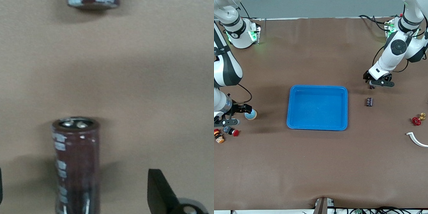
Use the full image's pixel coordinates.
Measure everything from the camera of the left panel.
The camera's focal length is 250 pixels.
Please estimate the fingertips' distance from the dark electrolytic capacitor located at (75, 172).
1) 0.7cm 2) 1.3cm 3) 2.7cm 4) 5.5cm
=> 3) 2.7cm
